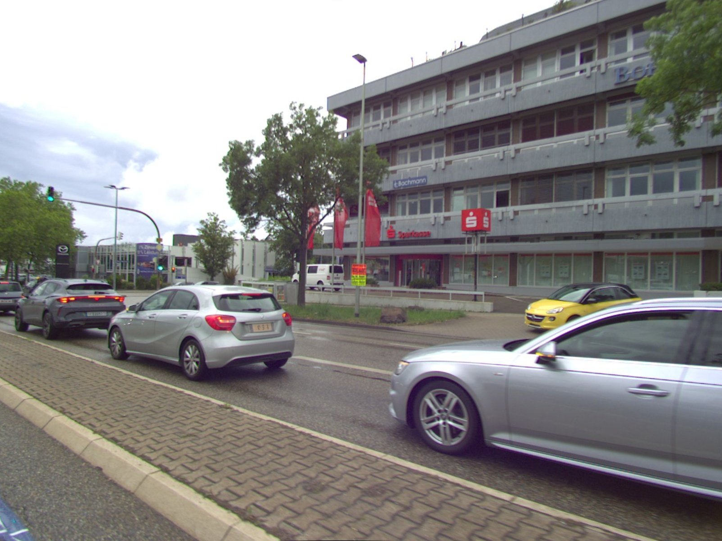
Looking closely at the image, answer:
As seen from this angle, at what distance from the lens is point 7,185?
2616 inches

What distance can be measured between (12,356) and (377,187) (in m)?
17.4

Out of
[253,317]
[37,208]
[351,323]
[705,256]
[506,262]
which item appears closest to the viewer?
[253,317]

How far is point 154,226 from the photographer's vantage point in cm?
2976

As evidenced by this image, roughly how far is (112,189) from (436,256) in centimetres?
3111

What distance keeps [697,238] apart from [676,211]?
1.81 meters

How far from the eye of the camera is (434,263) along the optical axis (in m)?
39.9

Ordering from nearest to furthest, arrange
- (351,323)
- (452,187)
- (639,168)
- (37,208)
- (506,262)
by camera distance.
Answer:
(351,323), (639,168), (506,262), (452,187), (37,208)

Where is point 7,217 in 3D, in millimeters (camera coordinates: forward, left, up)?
(56339, 45937, 6678)

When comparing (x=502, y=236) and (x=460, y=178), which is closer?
(x=502, y=236)

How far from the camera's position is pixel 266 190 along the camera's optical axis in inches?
784

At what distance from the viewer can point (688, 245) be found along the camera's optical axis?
22699 millimetres

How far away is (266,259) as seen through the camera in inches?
3072

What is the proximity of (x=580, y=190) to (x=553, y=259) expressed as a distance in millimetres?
4241

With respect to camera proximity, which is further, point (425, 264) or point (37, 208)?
point (37, 208)

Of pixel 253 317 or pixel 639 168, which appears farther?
pixel 639 168

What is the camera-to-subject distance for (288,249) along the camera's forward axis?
72282 millimetres

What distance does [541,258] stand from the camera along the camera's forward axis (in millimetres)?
29578

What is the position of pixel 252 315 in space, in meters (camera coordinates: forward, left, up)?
(6.82, 1.67, -0.67)

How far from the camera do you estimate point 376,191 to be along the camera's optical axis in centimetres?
2194

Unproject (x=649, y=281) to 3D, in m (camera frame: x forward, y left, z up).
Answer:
(25.75, -15.97, -0.60)

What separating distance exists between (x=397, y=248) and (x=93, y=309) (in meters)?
25.0

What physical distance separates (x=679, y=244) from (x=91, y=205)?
32.4 metres
